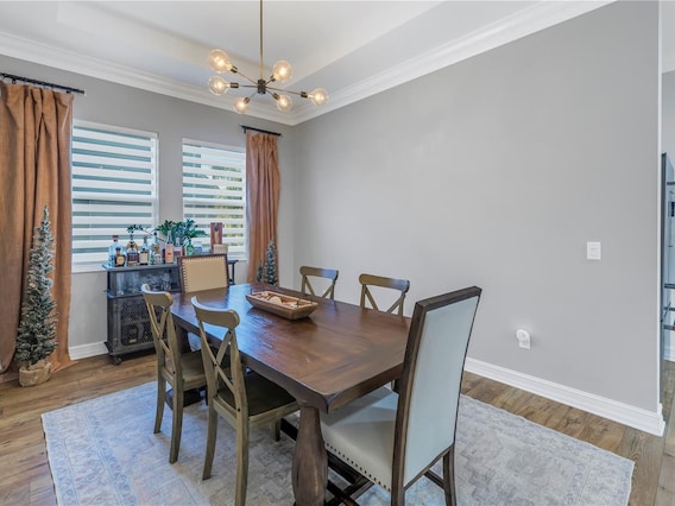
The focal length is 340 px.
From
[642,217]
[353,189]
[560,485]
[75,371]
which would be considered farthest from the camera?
[353,189]

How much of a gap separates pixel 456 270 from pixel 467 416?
1247mm

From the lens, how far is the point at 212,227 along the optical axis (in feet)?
13.5

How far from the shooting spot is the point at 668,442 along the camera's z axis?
1.95m

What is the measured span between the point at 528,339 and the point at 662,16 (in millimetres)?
2641

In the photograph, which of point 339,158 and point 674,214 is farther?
point 339,158

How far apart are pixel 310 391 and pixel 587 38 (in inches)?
113

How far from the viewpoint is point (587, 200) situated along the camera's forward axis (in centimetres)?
232

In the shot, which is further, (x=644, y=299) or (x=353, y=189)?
(x=353, y=189)

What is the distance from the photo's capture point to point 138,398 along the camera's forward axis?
2.67 meters

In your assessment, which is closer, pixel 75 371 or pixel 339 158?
pixel 75 371

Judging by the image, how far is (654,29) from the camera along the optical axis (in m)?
2.01

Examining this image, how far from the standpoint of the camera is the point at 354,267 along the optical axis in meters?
4.13

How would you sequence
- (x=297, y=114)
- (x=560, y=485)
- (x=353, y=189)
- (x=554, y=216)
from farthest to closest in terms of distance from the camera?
(x=297, y=114) → (x=353, y=189) → (x=554, y=216) → (x=560, y=485)

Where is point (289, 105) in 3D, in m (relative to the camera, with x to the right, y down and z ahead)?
(-0.36, -1.12, 2.62)

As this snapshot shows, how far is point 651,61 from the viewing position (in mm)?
2025

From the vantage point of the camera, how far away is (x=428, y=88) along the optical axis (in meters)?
3.22

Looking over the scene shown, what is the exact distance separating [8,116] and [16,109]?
90mm

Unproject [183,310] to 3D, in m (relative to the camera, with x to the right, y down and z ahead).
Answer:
(-0.97, 0.37, 2.23)

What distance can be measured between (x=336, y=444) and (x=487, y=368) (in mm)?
2010

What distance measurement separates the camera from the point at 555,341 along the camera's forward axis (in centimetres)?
250

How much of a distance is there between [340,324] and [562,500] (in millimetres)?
1346

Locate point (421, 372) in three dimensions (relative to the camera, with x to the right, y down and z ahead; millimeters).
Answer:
(294, 417, 1188)
